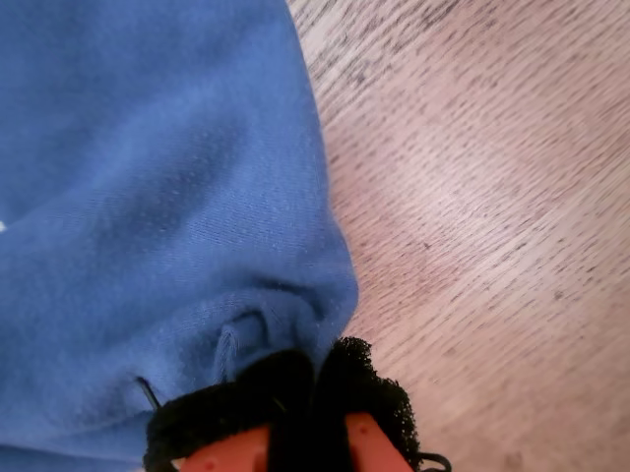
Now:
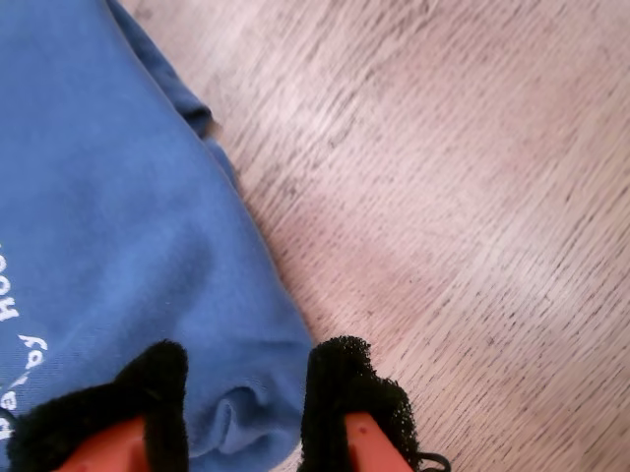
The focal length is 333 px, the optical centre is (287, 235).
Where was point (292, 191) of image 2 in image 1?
[360, 78]
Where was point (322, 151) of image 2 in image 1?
[411, 28]
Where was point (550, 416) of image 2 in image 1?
[595, 379]
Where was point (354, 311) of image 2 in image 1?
[409, 241]
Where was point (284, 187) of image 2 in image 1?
[350, 71]
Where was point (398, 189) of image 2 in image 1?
[499, 96]
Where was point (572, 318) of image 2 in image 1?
out of view
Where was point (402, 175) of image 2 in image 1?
[508, 79]
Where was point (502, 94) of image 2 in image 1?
out of view
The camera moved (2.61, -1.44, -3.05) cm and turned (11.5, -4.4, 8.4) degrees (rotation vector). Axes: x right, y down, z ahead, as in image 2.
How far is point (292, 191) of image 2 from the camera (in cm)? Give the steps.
In image 1: (360, 78)
Lens distortion: small
Without the rotation = (360, 78) rotated by (-11.5, 4.4, -8.4) degrees = (363, 141)
Disparity in x = 363 − 292 = 71 px
Pixels from centre = 363 − 287 = 76 px
Depth = (focal length × move right − pixels from centre × move ahead) / disparity = (333 × 2.61 − 76 × (-3.05)) / 71 = (869.13 − (-231.8)) / 71 = 1100.93 / 71 = 15.5 cm
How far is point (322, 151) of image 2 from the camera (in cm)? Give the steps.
In image 1: (411, 28)
Lens distortion: small
Without the rotation = (411, 28) rotated by (-11.5, 4.4, -8.4) degrees = (402, 91)
Disparity in x = 402 − 322 = 80 px
Pixels from centre = 402 − 287 = 115 px
Depth = (focal length × move right − pixels from centre × move ahead) / disparity = (333 × 2.61 − 115 × (-3.05)) / 80 = (869.13 − (-350.75)) / 80 = 1219.88 / 80 = 15.2 cm
